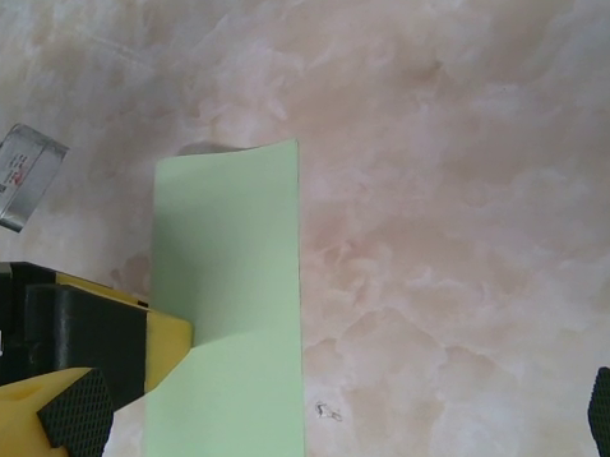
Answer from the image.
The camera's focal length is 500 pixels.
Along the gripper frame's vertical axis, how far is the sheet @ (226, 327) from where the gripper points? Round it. down 10cm
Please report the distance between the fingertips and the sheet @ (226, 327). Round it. 18cm
